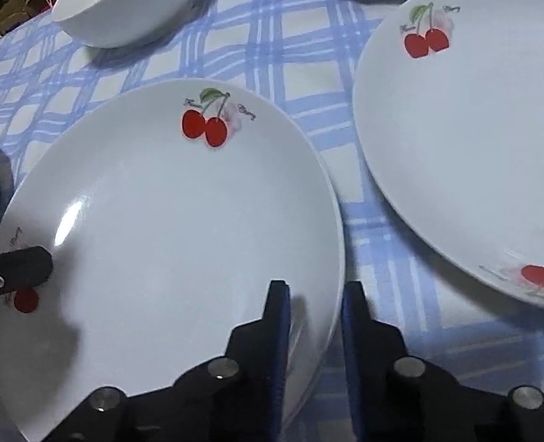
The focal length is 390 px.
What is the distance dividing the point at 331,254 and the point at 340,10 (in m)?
0.164

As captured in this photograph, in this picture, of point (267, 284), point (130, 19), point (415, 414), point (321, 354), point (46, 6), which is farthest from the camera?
point (46, 6)

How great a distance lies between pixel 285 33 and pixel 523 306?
0.633 ft

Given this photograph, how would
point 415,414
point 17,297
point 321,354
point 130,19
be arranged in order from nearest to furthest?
1. point 415,414
2. point 321,354
3. point 17,297
4. point 130,19

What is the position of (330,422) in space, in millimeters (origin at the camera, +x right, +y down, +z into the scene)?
(19, 73, 126)

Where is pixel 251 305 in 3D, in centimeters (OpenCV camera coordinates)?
(-0.8, 3.3, 14.7)

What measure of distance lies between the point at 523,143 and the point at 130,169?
0.195m

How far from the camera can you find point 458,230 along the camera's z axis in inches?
5.12

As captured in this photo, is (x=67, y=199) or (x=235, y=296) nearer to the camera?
(x=235, y=296)

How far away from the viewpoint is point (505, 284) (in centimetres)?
9.8

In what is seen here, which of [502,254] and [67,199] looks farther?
[67,199]

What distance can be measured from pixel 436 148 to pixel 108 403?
149 mm

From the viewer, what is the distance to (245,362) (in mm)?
86

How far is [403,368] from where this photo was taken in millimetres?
77

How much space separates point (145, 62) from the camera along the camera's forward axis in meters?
0.252

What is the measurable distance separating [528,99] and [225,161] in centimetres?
14.8

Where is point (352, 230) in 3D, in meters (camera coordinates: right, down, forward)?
(0.031, 0.004, 0.149)

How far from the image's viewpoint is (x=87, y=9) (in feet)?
0.688

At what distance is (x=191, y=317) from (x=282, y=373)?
7.9 cm

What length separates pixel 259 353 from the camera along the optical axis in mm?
89

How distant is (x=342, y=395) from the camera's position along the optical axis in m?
0.129

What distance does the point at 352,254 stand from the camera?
147mm
